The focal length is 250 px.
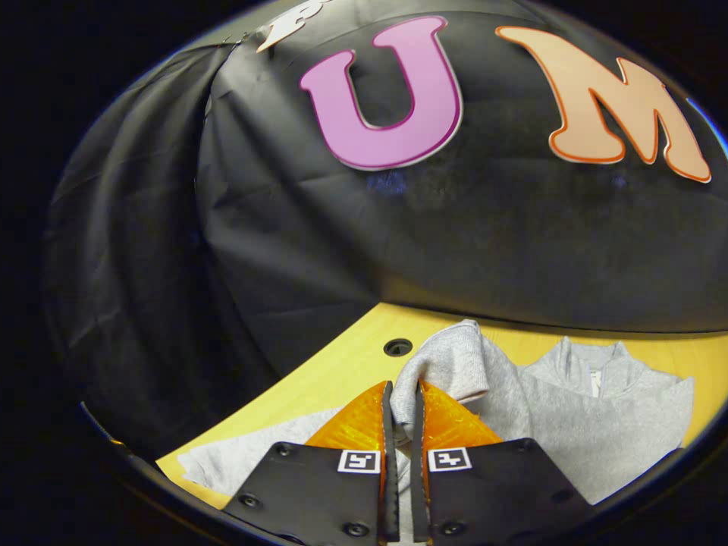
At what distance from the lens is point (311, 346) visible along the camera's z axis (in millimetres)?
606

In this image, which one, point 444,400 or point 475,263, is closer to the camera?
point 444,400

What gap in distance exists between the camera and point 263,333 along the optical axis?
628 millimetres

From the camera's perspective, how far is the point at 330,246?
470mm

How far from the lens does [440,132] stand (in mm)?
297

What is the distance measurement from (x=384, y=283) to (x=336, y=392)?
25.6cm

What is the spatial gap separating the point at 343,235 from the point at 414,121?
0.867 feet

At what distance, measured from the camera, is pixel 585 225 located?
0.239 m

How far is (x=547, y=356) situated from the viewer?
27.1 cm

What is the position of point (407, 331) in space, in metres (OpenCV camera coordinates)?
(0.081, 0.127, 0.444)

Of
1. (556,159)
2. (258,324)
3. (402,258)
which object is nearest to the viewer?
(556,159)

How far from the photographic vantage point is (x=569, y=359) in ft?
0.795

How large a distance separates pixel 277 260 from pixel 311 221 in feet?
0.417

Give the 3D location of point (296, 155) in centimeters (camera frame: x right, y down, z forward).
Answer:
(-13.9, -25.5, 41.0)

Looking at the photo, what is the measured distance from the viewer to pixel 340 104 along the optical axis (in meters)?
0.344

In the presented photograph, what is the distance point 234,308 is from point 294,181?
1.406ft

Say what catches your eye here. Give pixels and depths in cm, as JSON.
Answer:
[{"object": "sleeve", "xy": [448, 364], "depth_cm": 14.8}]

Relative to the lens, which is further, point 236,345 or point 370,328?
point 236,345
